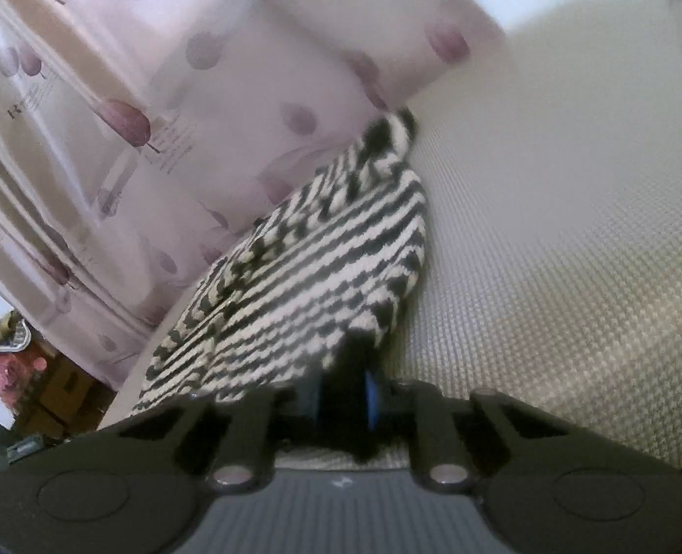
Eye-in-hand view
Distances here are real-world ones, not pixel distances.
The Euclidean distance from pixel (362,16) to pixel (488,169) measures 440 mm.
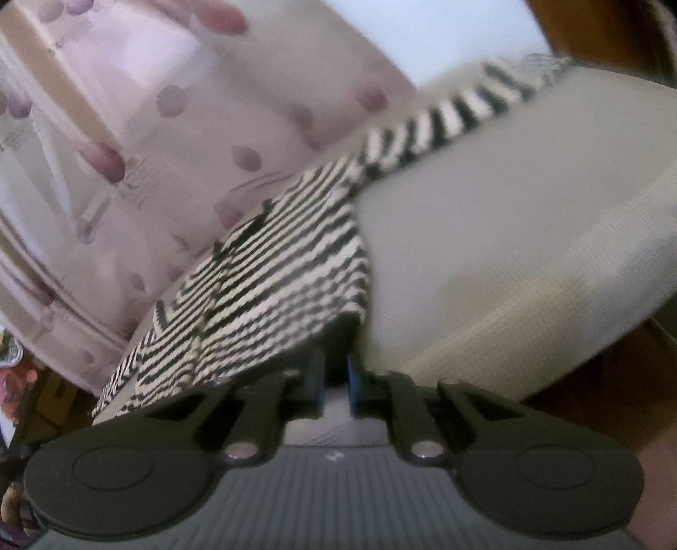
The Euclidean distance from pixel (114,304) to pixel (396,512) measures 1048 mm.
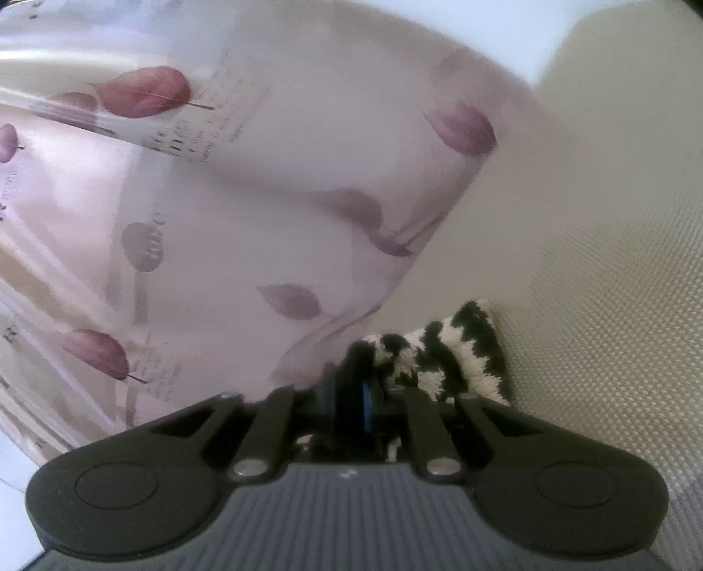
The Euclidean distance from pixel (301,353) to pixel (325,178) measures 257 mm.
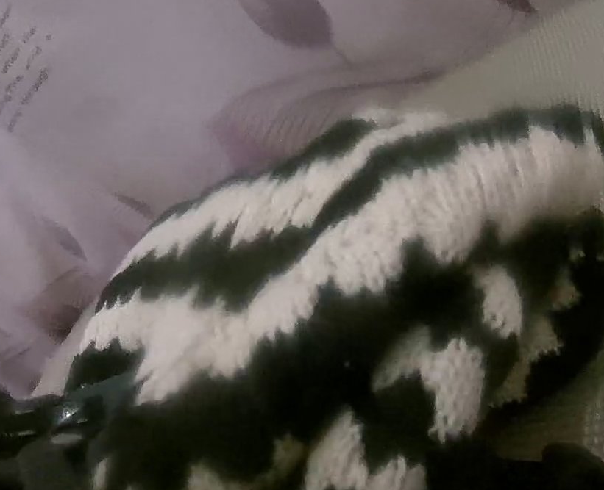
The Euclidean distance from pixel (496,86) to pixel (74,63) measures 342 mm.
